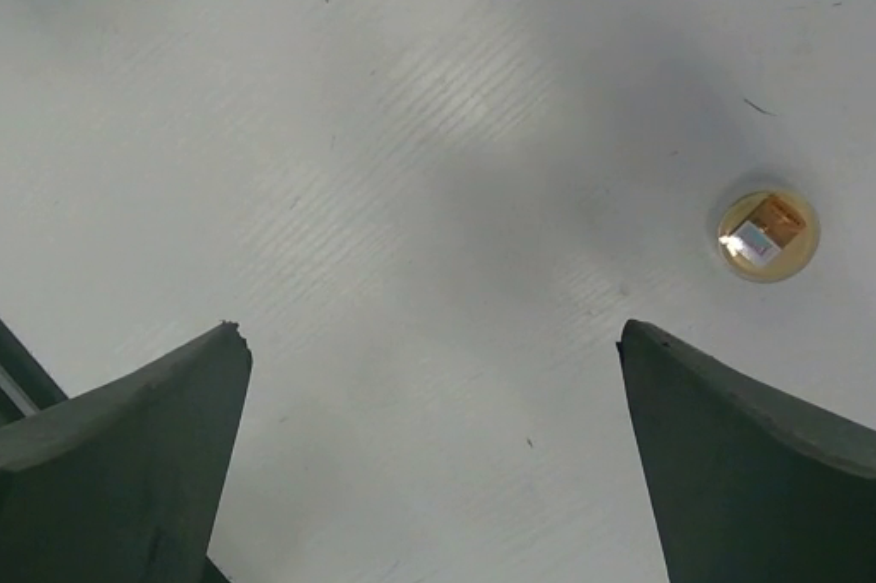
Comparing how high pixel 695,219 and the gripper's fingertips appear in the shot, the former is higher.
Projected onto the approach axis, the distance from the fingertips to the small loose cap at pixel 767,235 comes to 92 millimetres.
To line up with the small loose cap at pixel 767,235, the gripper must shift right.
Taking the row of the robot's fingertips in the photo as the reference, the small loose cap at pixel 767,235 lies above it.
